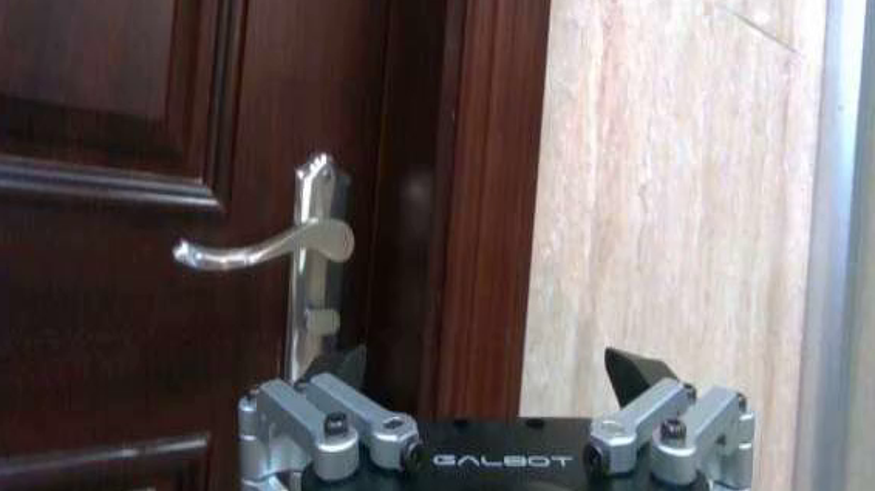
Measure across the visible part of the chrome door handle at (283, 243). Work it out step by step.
True size ≈ 12.0 cm
Edges: (173, 253), (353, 238)
Size in pixels = √((353 − 173)² + (253 − 238)²) = 181 px
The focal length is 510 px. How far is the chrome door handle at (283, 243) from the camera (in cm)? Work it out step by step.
Depth = focal length × true size / size in pixels = 510 × 12.0 / 181 = 33.8 cm
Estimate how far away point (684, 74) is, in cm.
50.1
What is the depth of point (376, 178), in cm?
43.3
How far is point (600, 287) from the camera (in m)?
0.448
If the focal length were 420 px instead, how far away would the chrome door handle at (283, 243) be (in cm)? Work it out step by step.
Depth = focal length × true size / size in pixels = 420 × 12.0 / 181 = 27.8 cm
